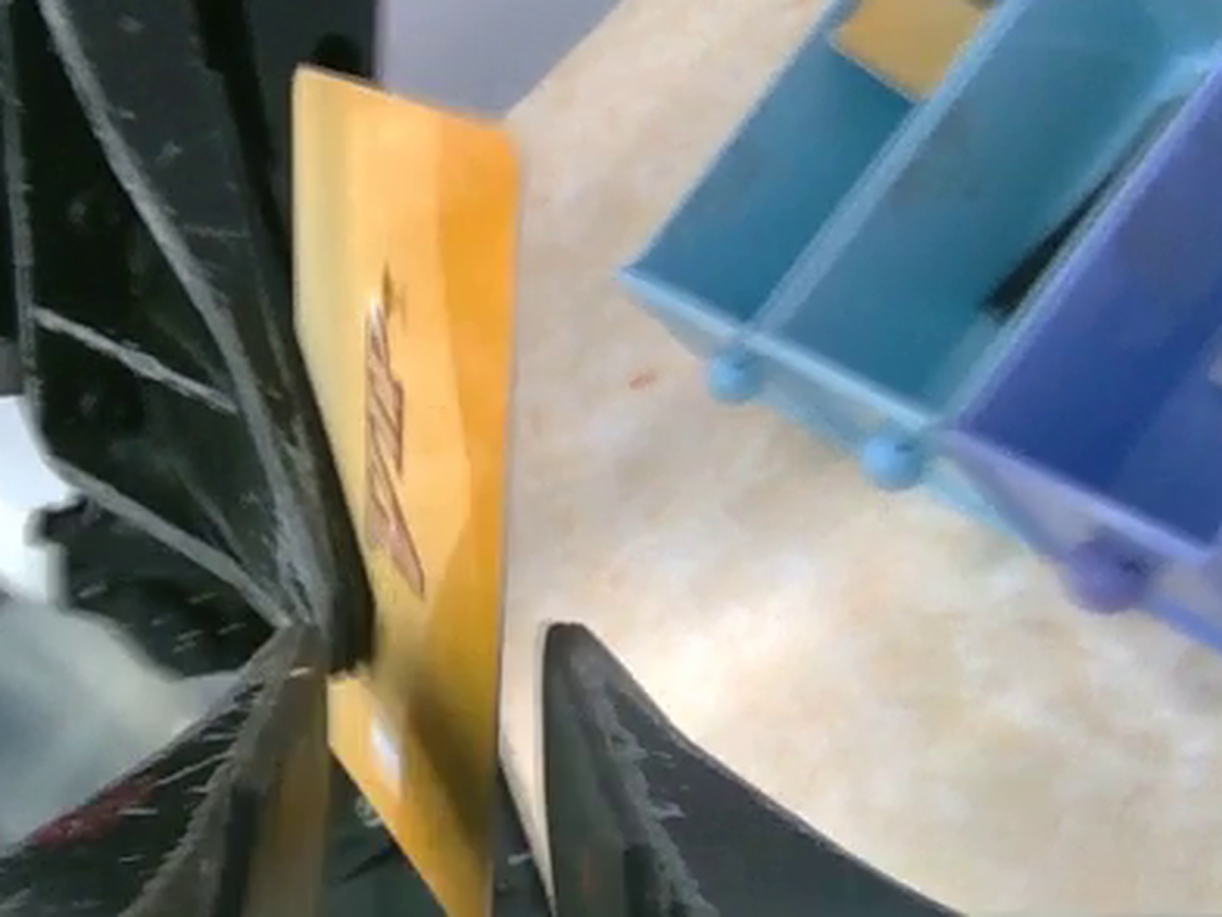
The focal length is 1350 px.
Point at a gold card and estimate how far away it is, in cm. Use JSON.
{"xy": [400, 166], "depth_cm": 13.5}
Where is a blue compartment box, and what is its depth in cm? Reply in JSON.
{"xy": [1164, 251], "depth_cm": 35.0}
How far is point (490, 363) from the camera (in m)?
0.127
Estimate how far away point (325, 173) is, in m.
0.151
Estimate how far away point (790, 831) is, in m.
0.090
